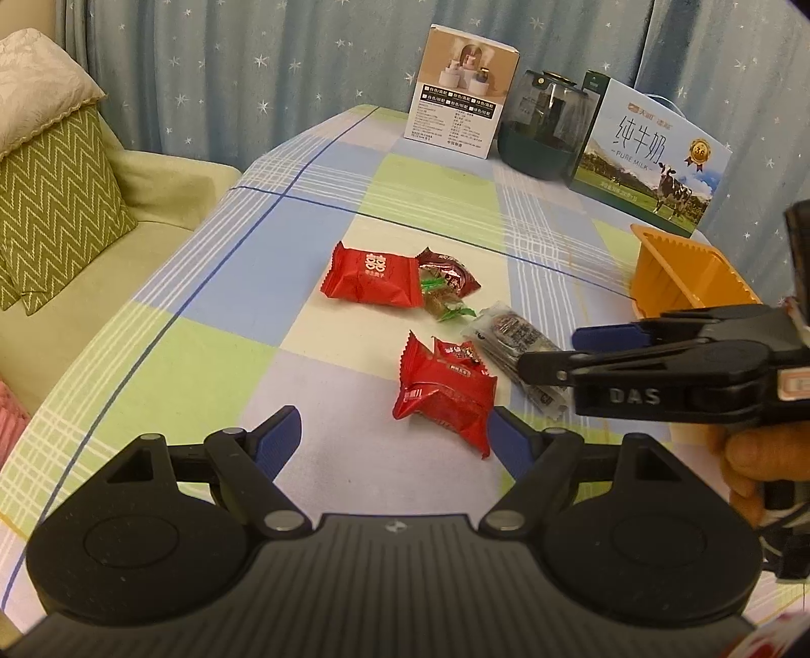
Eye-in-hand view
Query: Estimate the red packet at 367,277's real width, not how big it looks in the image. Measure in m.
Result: Around 0.036 m across.
